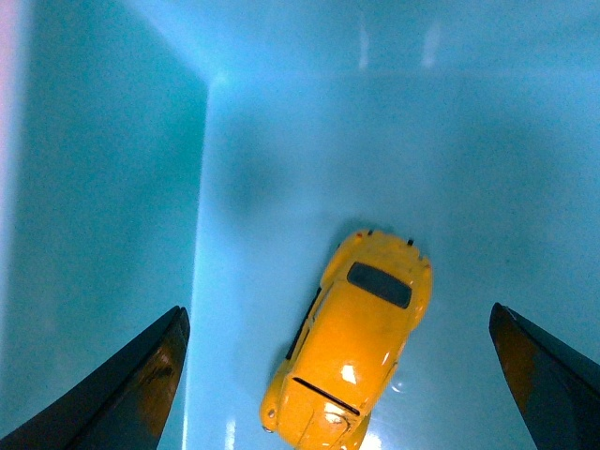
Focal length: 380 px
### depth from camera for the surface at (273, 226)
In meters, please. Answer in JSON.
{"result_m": 0.190}

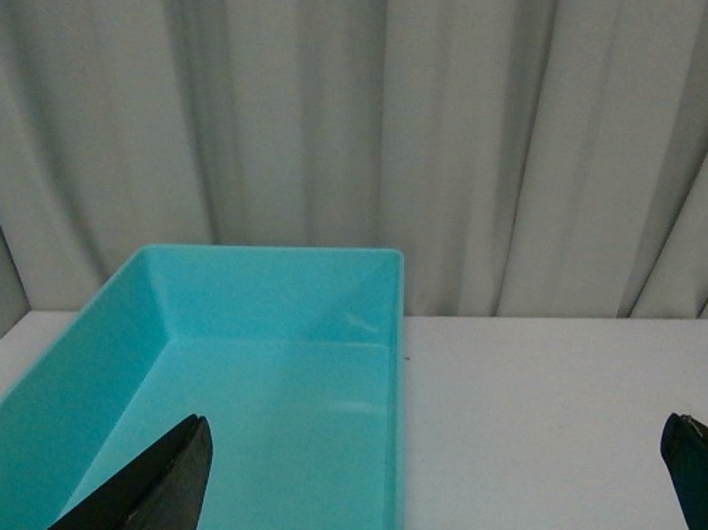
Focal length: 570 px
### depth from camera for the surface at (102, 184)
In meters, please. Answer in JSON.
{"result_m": 0.550}

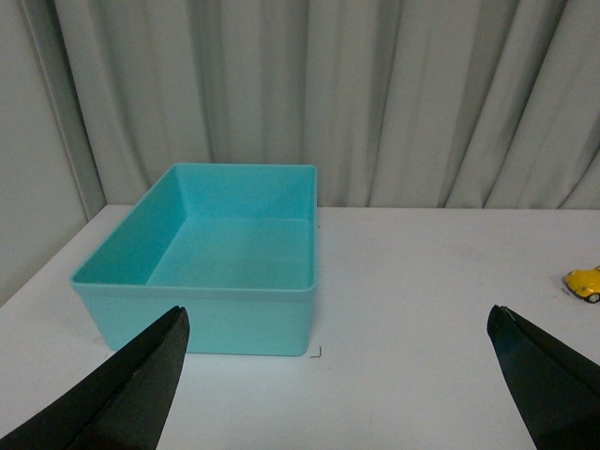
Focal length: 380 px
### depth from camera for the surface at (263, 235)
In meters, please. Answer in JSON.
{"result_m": 0.626}

